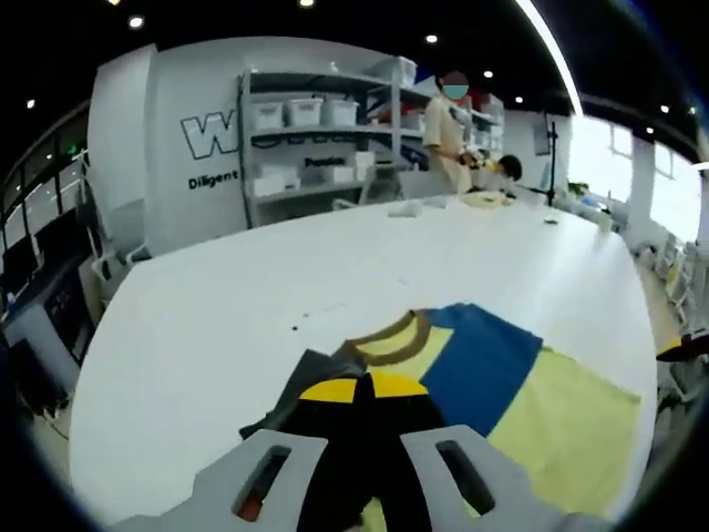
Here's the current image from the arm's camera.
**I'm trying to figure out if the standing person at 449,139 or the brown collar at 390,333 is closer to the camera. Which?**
Comparing the standing person at 449,139 and the brown collar at 390,333, the smaller distance from the camera belongs to the brown collar.

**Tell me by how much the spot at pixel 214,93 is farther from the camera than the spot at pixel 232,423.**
The front-to-back separation from the spot at pixel 232,423 back to the spot at pixel 214,93 is 53.0 inches.

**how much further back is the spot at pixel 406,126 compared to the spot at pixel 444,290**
The distance from the camera to the spot at pixel 406,126 exceeds that to the spot at pixel 444,290 by 85.3 inches.

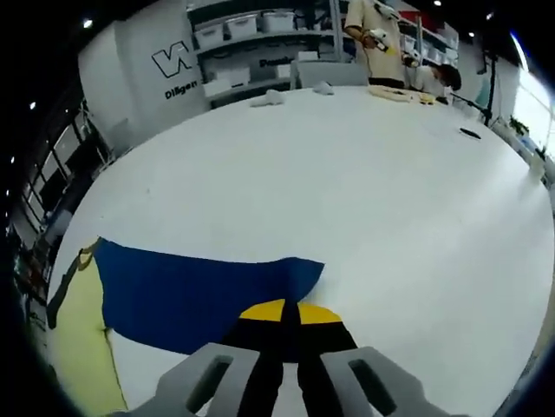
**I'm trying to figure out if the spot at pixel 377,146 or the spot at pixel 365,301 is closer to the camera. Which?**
Comparing the spot at pixel 377,146 and the spot at pixel 365,301, the smaller distance from the camera belongs to the spot at pixel 365,301.

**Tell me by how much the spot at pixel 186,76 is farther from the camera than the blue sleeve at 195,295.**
The front-to-back separation from the blue sleeve at 195,295 back to the spot at pixel 186,76 is 53.1 inches.

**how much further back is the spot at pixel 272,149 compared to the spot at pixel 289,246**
The distance from the camera to the spot at pixel 272,149 exceeds that to the spot at pixel 289,246 by 5.6 inches.

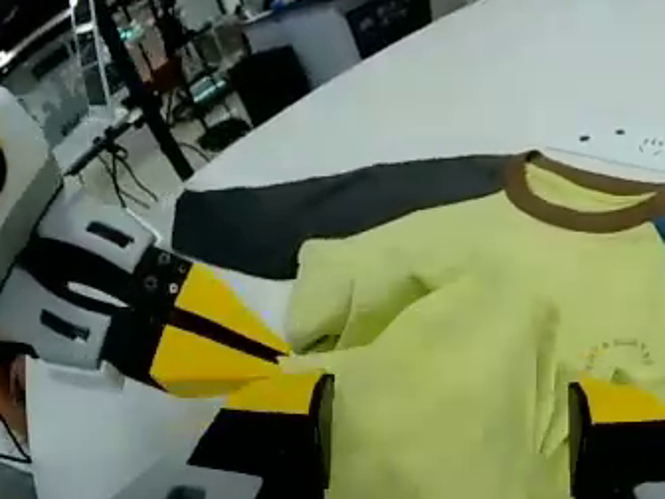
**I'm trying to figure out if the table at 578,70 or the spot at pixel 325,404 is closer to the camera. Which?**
Comparing the table at 578,70 and the spot at pixel 325,404, the smaller distance from the camera belongs to the spot at pixel 325,404.

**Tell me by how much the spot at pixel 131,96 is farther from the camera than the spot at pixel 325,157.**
The front-to-back separation from the spot at pixel 325,157 back to the spot at pixel 131,96 is 8.2 inches.

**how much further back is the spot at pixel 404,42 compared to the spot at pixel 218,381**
The distance from the camera to the spot at pixel 404,42 exceeds that to the spot at pixel 218,381 by 22.9 inches.

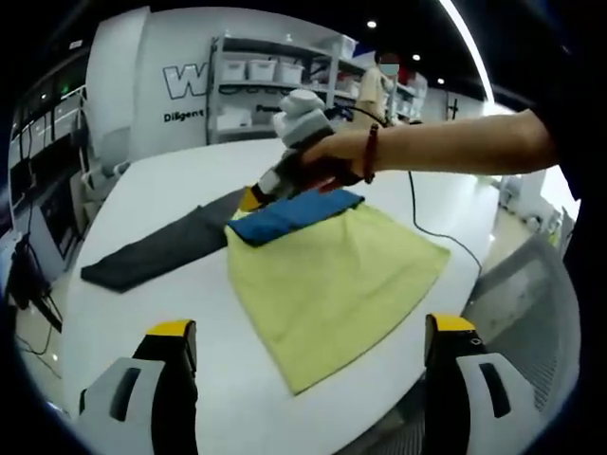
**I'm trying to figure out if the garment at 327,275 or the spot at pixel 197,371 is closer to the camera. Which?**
Comparing the garment at 327,275 and the spot at pixel 197,371, the smaller distance from the camera belongs to the spot at pixel 197,371.

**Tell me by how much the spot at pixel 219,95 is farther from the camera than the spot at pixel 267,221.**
The front-to-back separation from the spot at pixel 267,221 back to the spot at pixel 219,95 is 64.9 inches.

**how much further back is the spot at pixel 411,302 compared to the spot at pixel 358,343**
The distance from the camera to the spot at pixel 411,302 exceeds that to the spot at pixel 358,343 by 1.9 inches.

